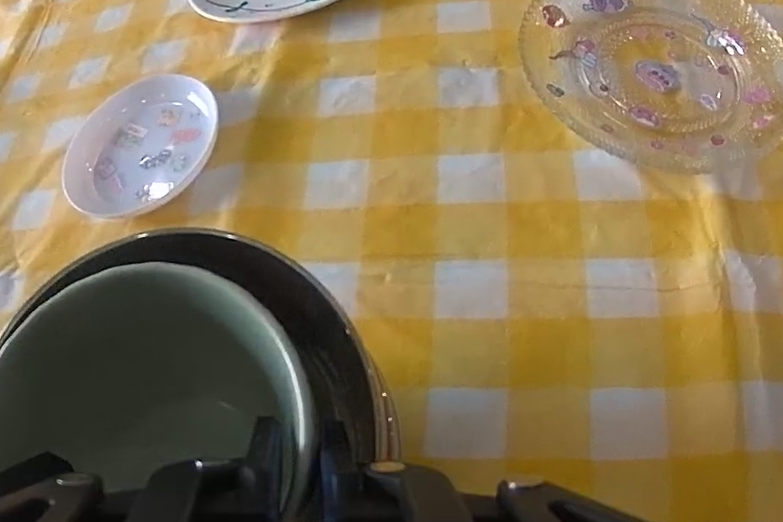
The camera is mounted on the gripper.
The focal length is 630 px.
- Would tapping the small white dish at pixel (149, 138) from the left move it closer to the middle of the image?
Options: no | yes
- yes
- Sliding the green bowl at pixel (149, 366) straight sideways out of the frame, which way is the shorter trip, left or right?
Options: left | right
- left
- If you read the photo like a line of Hebrew text, does the small white dish at pixel (149, 138) come after or before the middle?
Options: before | after
- after
